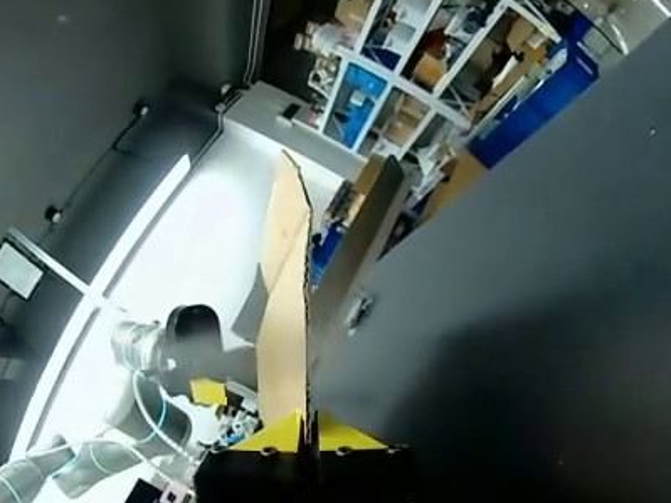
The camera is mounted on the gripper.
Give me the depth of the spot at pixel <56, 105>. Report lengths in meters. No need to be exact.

2.05 m

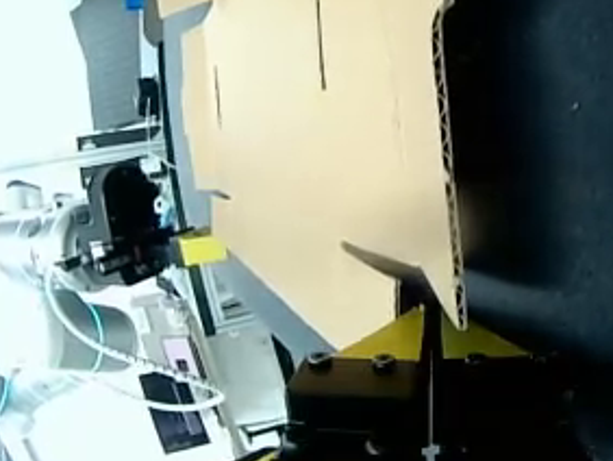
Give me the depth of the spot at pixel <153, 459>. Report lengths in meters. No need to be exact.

3.00 m

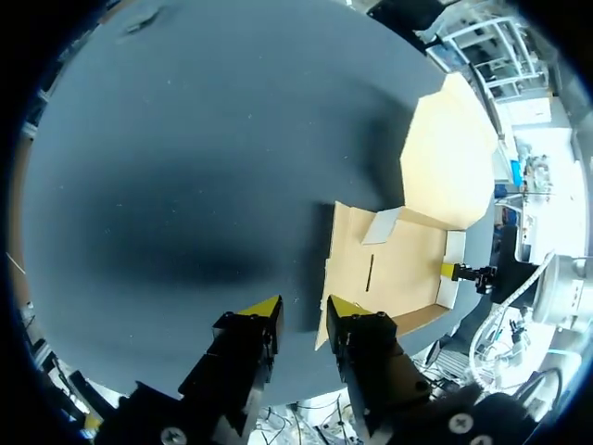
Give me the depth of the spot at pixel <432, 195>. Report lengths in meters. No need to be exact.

0.18 m

